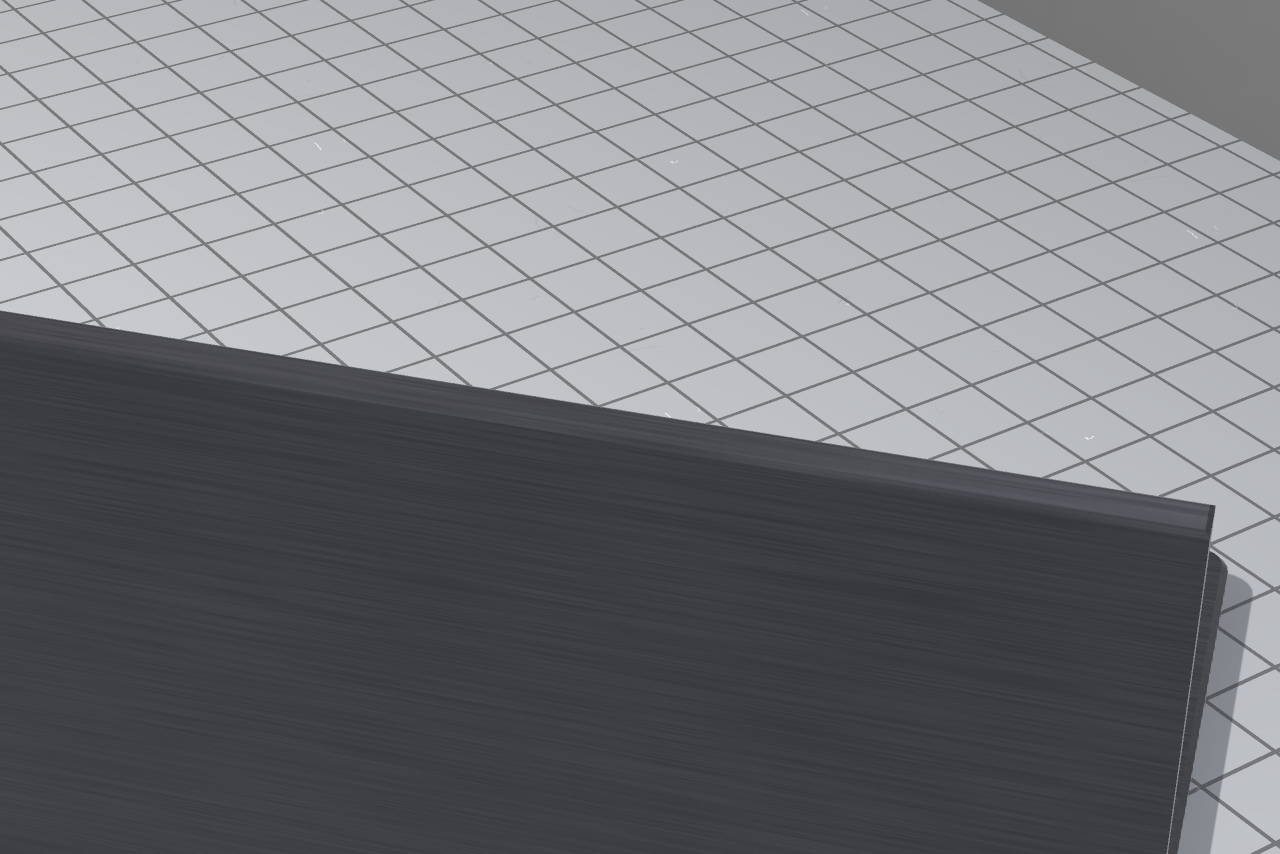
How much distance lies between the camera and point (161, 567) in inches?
23.93

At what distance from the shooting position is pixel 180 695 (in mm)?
644

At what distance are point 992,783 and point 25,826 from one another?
0.25m

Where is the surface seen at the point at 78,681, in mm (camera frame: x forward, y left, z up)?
(651, 126, -57)

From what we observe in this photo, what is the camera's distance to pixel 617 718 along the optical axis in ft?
1.99

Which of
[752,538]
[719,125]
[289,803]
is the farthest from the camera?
[719,125]

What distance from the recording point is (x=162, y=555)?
60.4 cm

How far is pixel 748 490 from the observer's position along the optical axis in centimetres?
53.8

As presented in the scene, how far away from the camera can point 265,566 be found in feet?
1.96

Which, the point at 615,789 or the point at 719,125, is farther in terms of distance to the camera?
the point at 719,125

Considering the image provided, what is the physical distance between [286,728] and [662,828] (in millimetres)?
86

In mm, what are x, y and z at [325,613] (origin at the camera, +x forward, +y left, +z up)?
(605, 65, -39)

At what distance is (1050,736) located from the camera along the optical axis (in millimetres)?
570

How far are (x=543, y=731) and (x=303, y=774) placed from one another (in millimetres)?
69

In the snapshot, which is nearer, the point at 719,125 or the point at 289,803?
the point at 289,803

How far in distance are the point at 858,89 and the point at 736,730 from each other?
58.9 cm

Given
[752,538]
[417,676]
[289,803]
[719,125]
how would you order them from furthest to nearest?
[719,125], [289,803], [417,676], [752,538]

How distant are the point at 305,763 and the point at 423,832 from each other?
3.2 centimetres

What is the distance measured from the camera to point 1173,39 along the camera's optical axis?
1237 mm

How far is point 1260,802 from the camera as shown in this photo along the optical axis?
0.78m

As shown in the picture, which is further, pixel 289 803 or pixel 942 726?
pixel 289 803

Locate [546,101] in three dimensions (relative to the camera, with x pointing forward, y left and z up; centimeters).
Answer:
(113.4, 3.6, 12.7)

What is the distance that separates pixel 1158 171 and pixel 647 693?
0.55m
